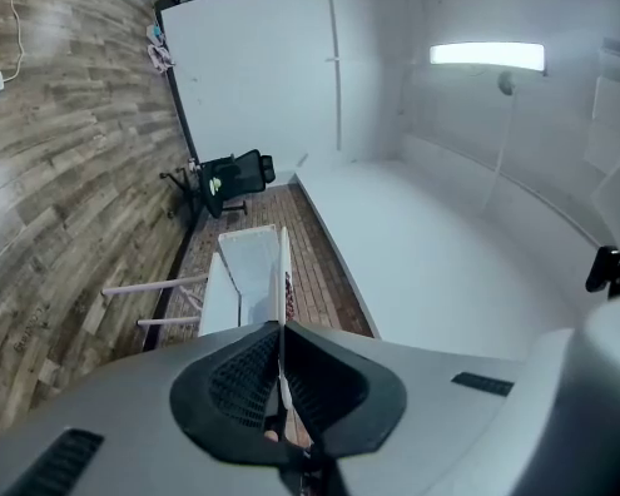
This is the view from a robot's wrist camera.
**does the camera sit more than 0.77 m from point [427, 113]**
Yes

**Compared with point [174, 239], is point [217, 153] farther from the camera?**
Yes

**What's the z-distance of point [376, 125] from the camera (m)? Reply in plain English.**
Measured from the camera, point [376, 125] is 2.41 m away.

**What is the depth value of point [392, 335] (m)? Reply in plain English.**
Point [392, 335] is at a depth of 0.90 m.

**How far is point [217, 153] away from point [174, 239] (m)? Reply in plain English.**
Measured in 3D, the distance from point [217, 153] to point [174, 239] is 1.35 m.

